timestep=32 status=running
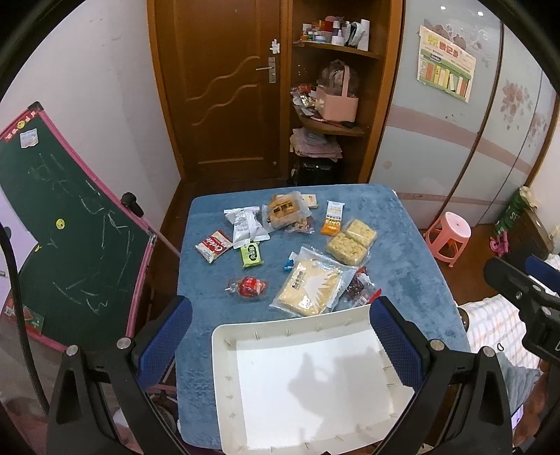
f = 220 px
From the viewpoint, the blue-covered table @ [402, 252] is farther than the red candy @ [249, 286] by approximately 8.5 centimetres.
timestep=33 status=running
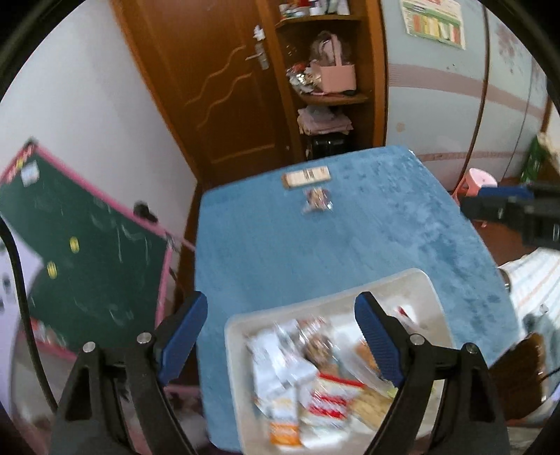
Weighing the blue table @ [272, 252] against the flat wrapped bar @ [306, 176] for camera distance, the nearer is the blue table.
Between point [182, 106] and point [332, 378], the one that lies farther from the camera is point [182, 106].
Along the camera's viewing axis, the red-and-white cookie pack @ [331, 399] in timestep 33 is 22.7 centimetres out.
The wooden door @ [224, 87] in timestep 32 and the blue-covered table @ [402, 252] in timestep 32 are 141.6 centimetres apart.
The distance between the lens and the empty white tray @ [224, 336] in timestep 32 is 34.0 centimetres.
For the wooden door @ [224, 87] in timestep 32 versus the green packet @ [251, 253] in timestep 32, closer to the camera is the green packet.
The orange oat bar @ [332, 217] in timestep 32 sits 56.0 centimetres from the camera.
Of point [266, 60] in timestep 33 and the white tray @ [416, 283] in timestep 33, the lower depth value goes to the white tray @ [416, 283] in timestep 33.
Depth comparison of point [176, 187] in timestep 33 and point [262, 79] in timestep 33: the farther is point [176, 187] in timestep 33.
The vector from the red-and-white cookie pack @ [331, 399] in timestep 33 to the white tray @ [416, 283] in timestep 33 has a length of 22.3 centimetres.
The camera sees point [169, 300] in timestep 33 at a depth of 106.1 centimetres.
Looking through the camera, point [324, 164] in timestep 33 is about 58.4 centimetres away.
